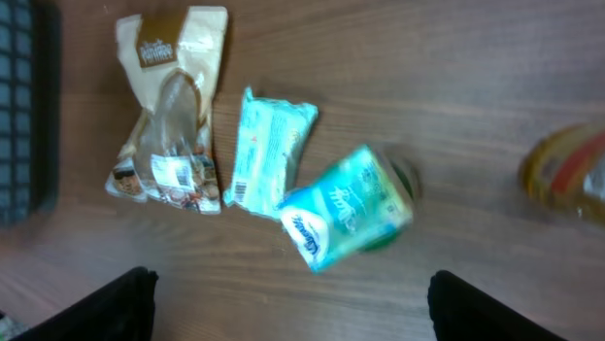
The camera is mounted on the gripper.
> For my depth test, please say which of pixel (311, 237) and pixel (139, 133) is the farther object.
Pixel (139, 133) is the farther one.
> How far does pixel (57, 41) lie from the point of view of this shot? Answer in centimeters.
Maybe 47.4cm.
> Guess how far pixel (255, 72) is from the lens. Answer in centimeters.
Around 33.5cm.
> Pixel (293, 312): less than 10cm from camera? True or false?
false
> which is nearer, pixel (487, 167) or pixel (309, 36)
Closer: pixel (487, 167)
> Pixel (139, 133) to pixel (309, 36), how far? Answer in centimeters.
That's roughly 23.8cm.
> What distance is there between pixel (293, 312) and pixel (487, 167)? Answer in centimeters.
Roughly 23.5cm in a straight line.
